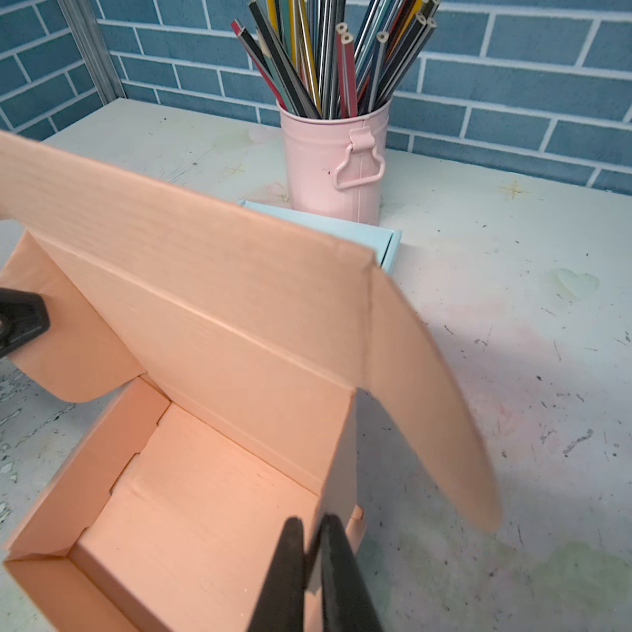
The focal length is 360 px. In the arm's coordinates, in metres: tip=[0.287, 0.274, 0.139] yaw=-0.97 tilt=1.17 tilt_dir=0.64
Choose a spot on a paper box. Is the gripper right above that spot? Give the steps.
Paper box: pixel (262, 319)
Where the gripper would land: (325, 595)
Gap right in the picture ≈ -0.008 m
Gap up in the picture ≈ 0.038 m
Picture right, in the arm's axes = (cos(yaw), sin(yaw)) = (cos(-0.97), sin(-0.97)) = (0.565, -0.825)
Picture up, in the arm's axes = (-sin(yaw), cos(yaw)) = (0.825, 0.565)
Move = gap right * picture right + gap up * picture up = -0.008 * (0.565, -0.825) + 0.038 * (0.825, 0.565) = (0.027, 0.028) m
Target = tip + move = (0.287, 0.274) + (0.027, 0.028) = (0.314, 0.302) m
Distance to move = sqrt(0.027^2 + 0.028^2) = 0.039 m
Lined up (within 0.02 m)? 0.039 >= 0.02, so no
